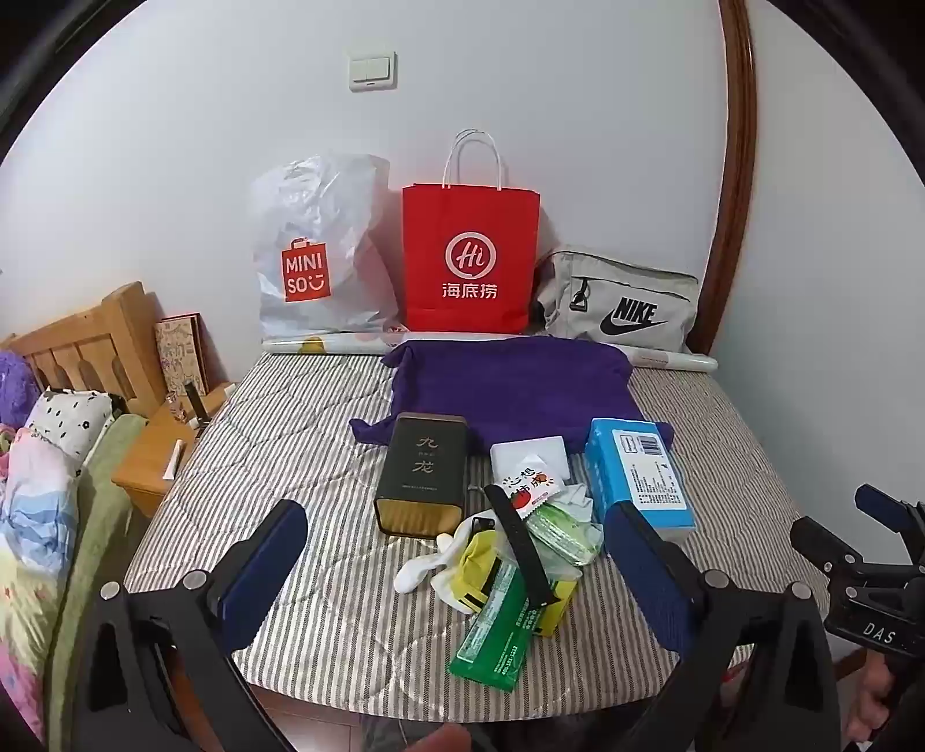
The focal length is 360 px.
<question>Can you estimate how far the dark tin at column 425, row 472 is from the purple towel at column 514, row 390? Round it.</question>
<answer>25 cm</answer>
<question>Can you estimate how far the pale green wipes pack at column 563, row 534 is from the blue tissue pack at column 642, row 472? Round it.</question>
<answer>11 cm</answer>
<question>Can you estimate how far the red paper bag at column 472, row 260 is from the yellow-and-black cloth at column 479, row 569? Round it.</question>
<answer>48 cm</answer>
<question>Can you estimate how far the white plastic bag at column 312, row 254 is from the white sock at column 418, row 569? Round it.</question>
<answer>48 cm</answer>
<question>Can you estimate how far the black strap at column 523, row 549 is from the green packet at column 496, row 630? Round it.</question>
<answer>7 cm</answer>
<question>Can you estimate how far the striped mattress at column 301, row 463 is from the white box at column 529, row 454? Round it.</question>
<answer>27 cm</answer>
